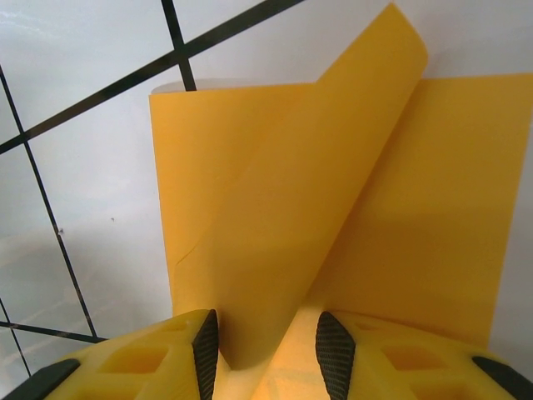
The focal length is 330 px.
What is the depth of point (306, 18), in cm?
7.2
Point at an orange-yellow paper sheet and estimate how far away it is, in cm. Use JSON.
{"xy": [265, 168], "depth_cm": 8.3}
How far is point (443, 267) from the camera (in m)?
0.071
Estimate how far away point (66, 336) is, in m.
0.175
